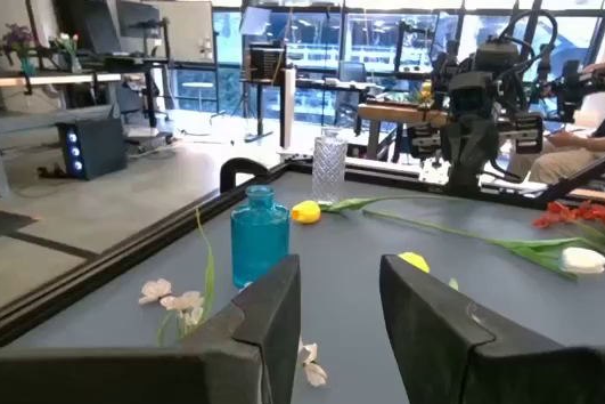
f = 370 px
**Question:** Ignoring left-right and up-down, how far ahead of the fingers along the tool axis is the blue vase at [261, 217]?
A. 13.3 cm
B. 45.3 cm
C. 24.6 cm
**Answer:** C

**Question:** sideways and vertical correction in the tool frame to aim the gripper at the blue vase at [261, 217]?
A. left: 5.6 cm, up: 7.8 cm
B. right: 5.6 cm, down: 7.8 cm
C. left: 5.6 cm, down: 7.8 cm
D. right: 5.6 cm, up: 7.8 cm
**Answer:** C

